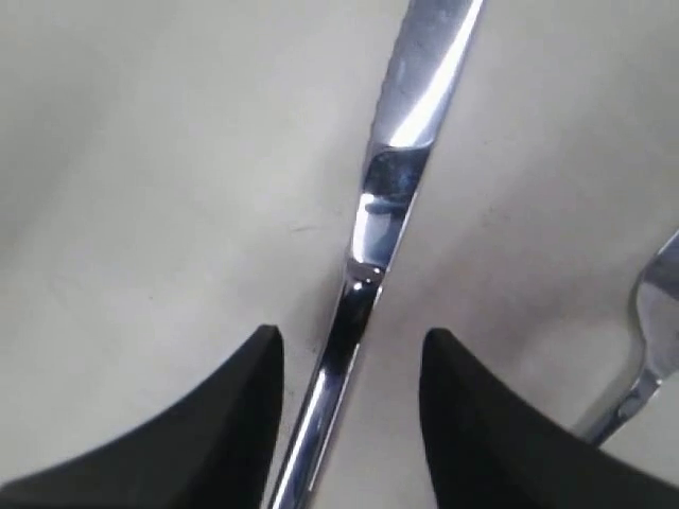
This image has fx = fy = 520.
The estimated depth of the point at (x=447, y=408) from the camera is 10 cm.
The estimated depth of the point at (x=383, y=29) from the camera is 13 cm.
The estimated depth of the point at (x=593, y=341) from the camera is 13 cm.
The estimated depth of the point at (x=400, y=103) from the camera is 14 cm.
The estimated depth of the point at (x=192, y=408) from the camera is 8 cm.
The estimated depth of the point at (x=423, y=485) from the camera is 14 cm.
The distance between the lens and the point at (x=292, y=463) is 15 cm.
